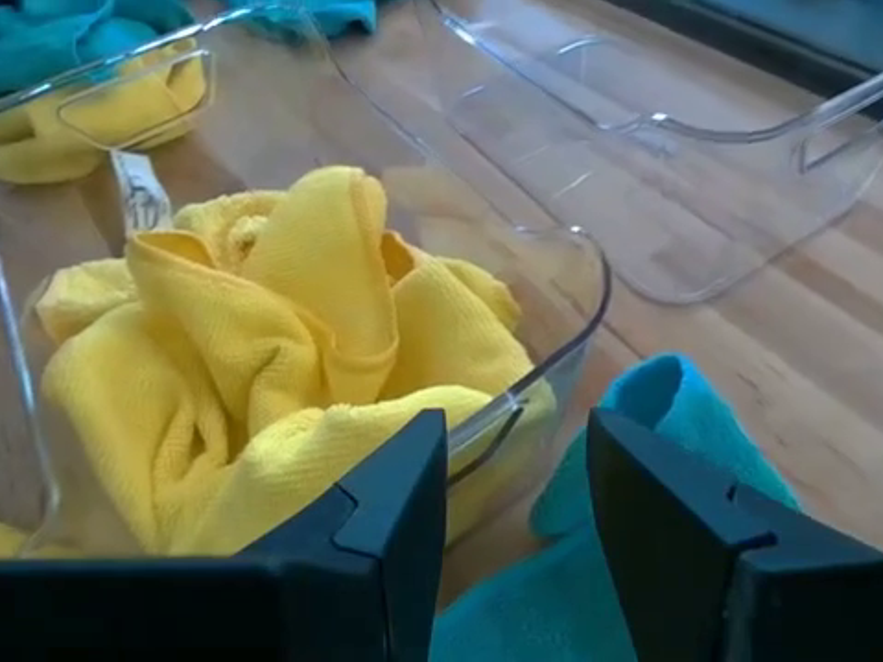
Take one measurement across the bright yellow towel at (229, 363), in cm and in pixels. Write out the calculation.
Physical size ≈ 14.5 cm
Edges: (85, 448), (421, 253)
Apparent size = √((421 - 85)² + (448 - 253)²) = 388 px
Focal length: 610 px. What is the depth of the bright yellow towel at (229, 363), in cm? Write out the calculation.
Distance from the camera = focal length × physical size / apparent size = 610 × 14.5 / 388 = 22.8 cm
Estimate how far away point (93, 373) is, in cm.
20.7
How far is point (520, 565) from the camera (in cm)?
22.0
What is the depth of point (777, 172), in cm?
34.9
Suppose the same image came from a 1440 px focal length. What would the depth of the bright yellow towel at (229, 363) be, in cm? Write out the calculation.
Distance from the camera = focal length × physical size / apparent size = 1440 × 14.5 / 388 = 53.8 cm
